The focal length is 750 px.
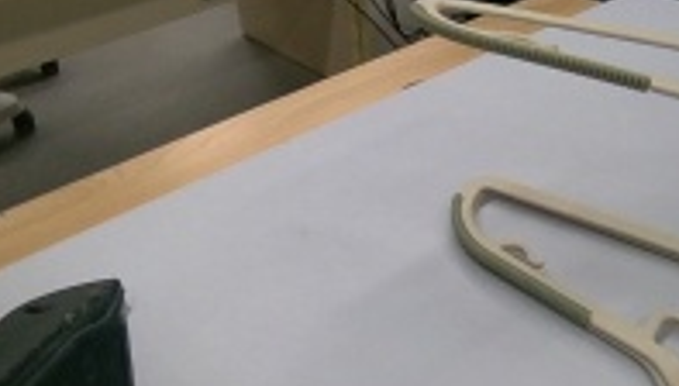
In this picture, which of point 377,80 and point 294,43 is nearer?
point 377,80

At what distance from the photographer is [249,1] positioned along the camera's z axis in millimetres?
2137

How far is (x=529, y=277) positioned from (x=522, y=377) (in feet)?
0.196

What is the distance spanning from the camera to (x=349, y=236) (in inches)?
16.86

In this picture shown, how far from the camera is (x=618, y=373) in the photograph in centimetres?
32.1

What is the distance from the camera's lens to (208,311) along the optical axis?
0.388m

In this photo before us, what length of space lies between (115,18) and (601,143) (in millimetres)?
1212

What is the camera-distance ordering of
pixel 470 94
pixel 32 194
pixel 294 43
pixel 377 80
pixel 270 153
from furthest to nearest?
pixel 294 43
pixel 32 194
pixel 377 80
pixel 470 94
pixel 270 153

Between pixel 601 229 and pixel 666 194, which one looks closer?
pixel 601 229

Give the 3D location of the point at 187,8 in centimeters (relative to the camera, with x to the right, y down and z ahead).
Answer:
(-30.3, -36.9, 158.2)

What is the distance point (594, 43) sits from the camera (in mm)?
617

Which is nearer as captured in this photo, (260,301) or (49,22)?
(260,301)

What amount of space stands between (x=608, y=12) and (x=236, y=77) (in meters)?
1.447

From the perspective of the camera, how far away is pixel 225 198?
475 mm

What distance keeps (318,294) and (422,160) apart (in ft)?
0.455

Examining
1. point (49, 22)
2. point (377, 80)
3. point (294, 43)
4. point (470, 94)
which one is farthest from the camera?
point (294, 43)

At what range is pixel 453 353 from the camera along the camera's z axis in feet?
1.126

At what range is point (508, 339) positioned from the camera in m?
0.347

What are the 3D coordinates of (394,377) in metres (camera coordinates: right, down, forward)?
(0.026, 0.084, 0.335)

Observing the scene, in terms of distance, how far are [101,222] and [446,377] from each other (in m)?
0.264

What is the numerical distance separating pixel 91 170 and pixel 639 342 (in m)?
1.534

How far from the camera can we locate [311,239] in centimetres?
43.0

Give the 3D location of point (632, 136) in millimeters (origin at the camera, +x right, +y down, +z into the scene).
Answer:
(193, -37, 485)
